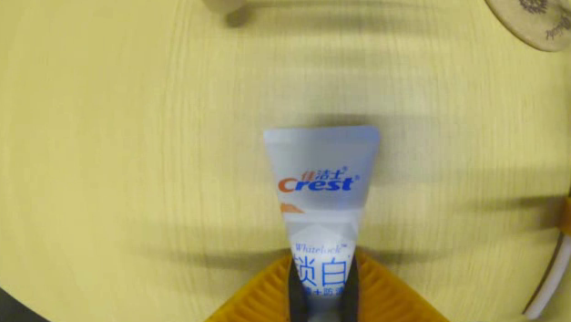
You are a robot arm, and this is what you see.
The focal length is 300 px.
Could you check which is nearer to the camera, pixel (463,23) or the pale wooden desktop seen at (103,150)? Pixel (463,23)
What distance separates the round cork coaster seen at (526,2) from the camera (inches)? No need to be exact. Approx. 5 in
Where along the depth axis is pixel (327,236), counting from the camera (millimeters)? Approx. 110 mm
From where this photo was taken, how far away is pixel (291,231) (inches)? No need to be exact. Approx. 5 in
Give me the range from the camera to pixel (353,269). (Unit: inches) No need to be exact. Approx. 5 in
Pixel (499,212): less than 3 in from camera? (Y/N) N
